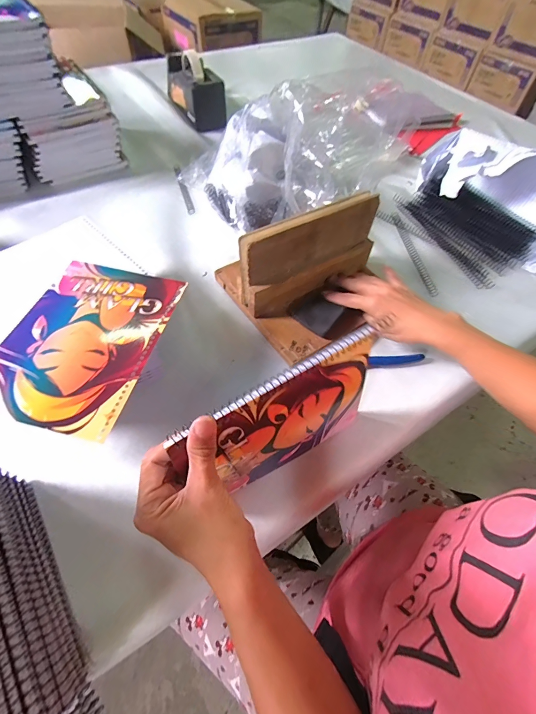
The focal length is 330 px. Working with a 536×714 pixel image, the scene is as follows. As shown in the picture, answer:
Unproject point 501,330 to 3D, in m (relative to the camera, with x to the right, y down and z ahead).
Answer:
(0.363, -0.042, 0.516)

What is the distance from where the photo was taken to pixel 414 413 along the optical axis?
1.351ft

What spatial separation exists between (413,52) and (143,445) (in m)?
2.188

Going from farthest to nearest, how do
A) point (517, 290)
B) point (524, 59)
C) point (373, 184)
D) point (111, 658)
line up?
1. point (524, 59)
2. point (373, 184)
3. point (517, 290)
4. point (111, 658)

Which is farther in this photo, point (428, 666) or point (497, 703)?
point (428, 666)

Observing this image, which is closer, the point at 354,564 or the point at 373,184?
the point at 354,564

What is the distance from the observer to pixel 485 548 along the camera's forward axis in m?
0.249

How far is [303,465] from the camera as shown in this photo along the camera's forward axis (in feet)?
1.221

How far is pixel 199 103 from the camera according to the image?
2.381 ft

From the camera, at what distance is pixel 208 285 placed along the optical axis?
1.681 ft

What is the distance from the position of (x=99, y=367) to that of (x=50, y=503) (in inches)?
6.05

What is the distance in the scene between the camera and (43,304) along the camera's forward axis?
1.176 ft

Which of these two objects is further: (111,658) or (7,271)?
(7,271)

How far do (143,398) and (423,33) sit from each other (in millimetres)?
2117

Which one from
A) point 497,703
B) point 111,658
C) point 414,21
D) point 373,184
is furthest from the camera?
point 414,21

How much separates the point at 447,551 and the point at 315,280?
342 millimetres

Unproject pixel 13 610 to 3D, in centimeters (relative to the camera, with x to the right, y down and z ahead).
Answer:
(-16.7, 16.6, 21.7)

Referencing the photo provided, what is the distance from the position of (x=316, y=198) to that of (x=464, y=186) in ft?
1.102

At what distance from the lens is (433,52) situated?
1.553 metres

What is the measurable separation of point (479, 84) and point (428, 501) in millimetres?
1860

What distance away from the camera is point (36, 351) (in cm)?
32.6

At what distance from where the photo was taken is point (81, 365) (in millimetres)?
320

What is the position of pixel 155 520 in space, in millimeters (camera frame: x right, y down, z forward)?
(-77, 111, 226)
